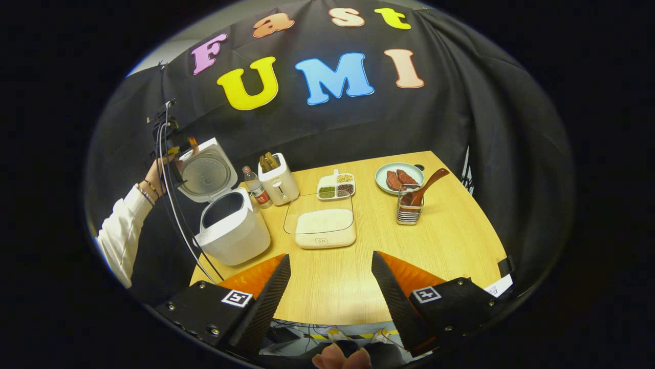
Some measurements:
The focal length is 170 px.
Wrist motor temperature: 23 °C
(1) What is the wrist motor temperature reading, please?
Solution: 23 °C
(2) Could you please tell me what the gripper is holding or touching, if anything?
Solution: Nothing; it's open and empty.
(3) Range to the wooden spoon at pixel column 437, row 176 (cm)? Just the number.
Solution: 37.0
(4) Give the depth of the cooker at pixel column 230, row 225 relative to the camera. (in cm) Just the number.
Solution: 41.2
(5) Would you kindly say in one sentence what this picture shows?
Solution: It shows a fisheye view from a gripper facing a wooden table set with kitchen items and food in front of a black backdrop.
(6) distance from camera to the point at column 309, row 244 (cm)? Just the number.
Solution: 45.5
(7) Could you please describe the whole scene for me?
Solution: A light wooden table stands in front of a black cloth backdrop with colourful letters spelling "Fast UMI". On the table are a white cooker with its lid open, a bottle, a white holder, a divided dish of ingredients, a flat white device, a plate of reddish-brown food and a wooden utensil in a small rack. Two gripper fingers reach in from the bottom, and a person's arm is visible on the left.
(8) What distance is there between the wooden spoon at pixel column 437, row 176 and the point at column 393, row 288 (cm)? Just the number.
Solution: 39.4
